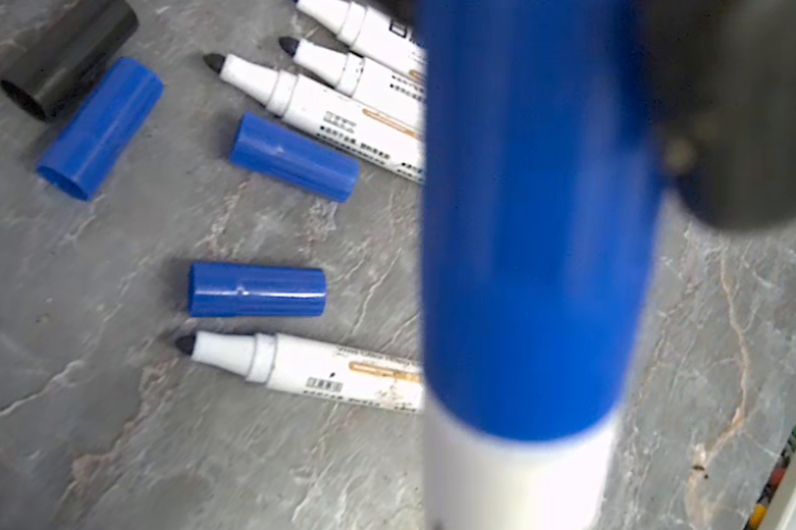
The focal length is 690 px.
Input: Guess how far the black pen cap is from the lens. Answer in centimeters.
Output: Approx. 16.6 centimeters.
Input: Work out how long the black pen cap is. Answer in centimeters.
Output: Approx. 3.5 centimeters.
